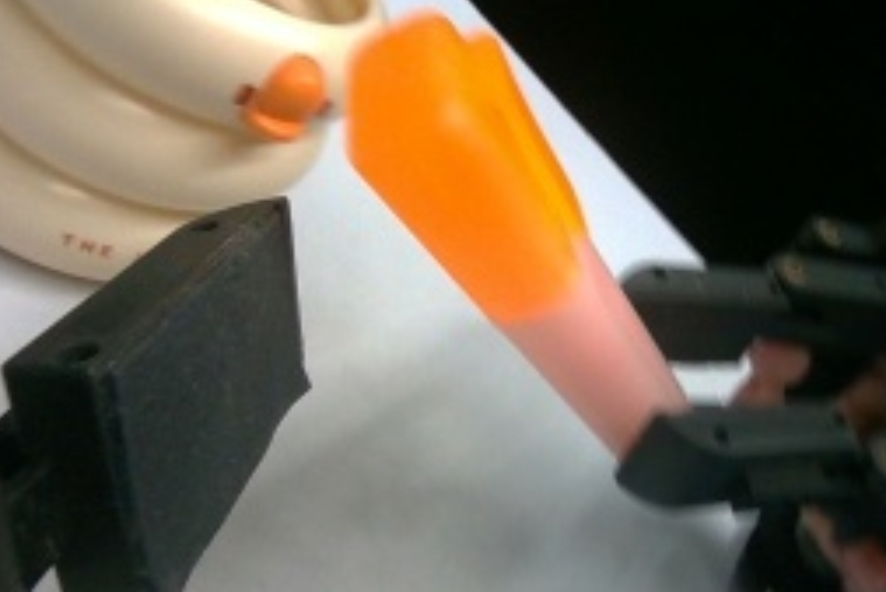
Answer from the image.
### Please work out how wide the orange cap @ (x=453, y=148) is.
(A) 2.1 centimeters
(B) 0.5 centimeters
(C) 1.1 centimeters
A

### How long is the orange cap @ (x=453, y=148) physically?
(A) 4.3 centimeters
(B) 2.3 centimeters
A

